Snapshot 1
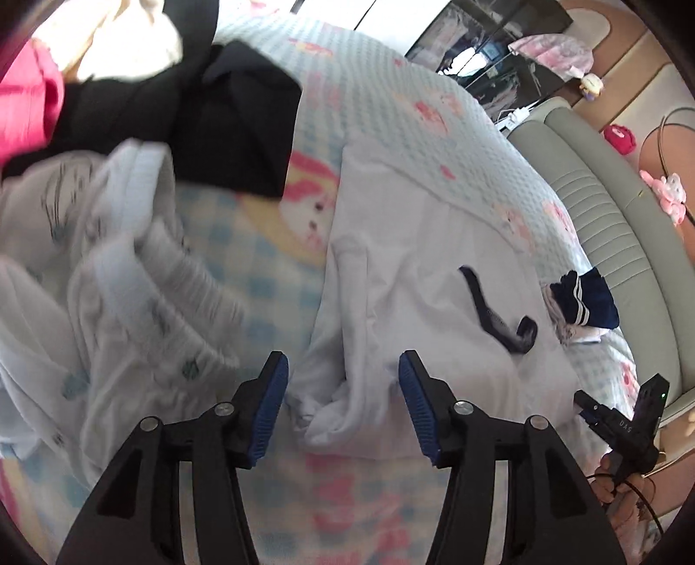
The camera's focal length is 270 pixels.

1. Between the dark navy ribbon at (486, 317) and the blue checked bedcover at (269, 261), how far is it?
Approximately 17.5cm.
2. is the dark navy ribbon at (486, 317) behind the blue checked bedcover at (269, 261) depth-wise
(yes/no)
Yes.
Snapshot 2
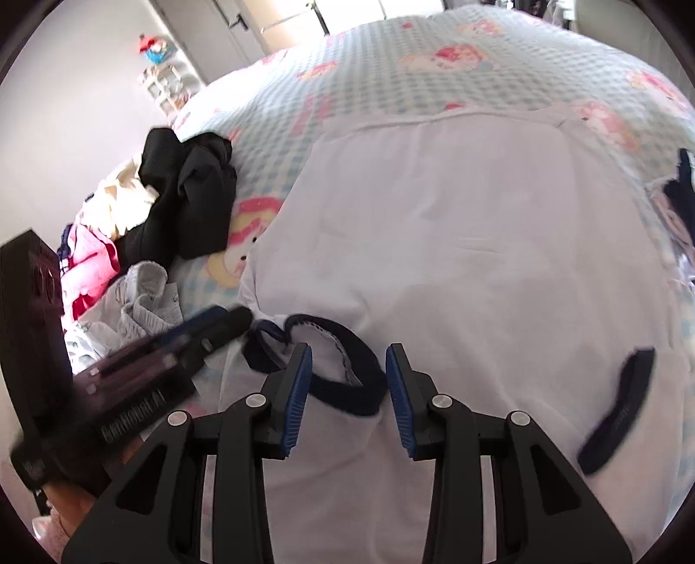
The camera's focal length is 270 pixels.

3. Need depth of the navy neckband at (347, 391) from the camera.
Approximately 14.3cm.
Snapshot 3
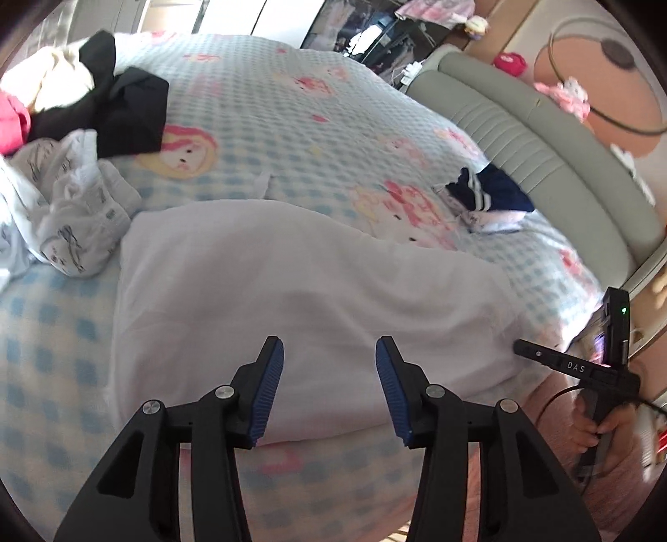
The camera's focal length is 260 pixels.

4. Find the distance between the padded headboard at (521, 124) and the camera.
Approximately 69.9cm.
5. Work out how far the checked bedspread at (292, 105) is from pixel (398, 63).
Approximately 198.0cm.
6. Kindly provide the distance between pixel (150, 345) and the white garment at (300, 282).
Approximately 9.4cm.
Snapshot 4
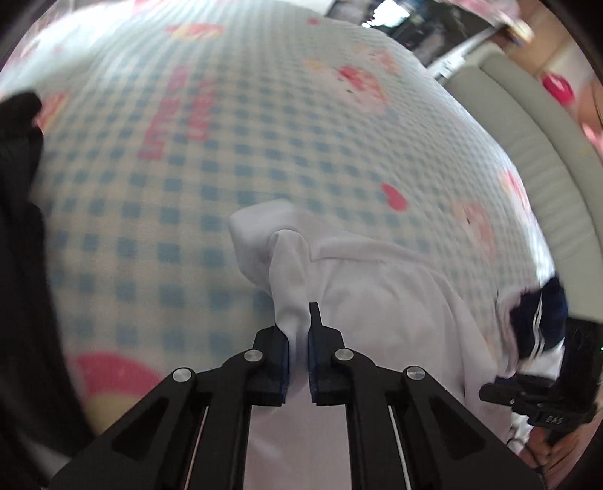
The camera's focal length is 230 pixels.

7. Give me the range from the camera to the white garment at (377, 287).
Approximately 18.0cm.
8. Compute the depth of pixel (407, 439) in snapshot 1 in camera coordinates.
Approximately 13.2cm.
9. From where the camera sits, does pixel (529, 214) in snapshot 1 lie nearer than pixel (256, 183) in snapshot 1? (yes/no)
No.
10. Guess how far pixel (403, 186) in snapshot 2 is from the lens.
Approximately 23.5cm.
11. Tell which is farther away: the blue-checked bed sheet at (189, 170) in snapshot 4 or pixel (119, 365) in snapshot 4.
The blue-checked bed sheet at (189, 170) in snapshot 4.
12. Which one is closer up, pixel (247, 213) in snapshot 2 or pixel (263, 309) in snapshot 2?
Pixel (263, 309) in snapshot 2.
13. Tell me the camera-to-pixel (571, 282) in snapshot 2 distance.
Approximately 14.0cm.
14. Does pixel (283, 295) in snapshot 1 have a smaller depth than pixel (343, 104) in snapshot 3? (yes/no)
Yes.
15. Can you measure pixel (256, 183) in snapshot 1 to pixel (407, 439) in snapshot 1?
Approximately 19.4cm.
